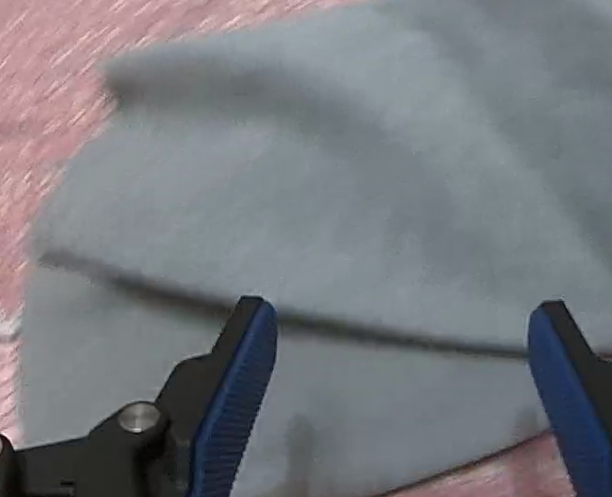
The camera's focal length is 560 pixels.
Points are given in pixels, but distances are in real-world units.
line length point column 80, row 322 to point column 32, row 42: 22 cm
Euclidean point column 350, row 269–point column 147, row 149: 11 cm
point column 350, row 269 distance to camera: 19 cm
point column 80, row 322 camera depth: 21 cm
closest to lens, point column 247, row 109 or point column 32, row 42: Point column 247, row 109
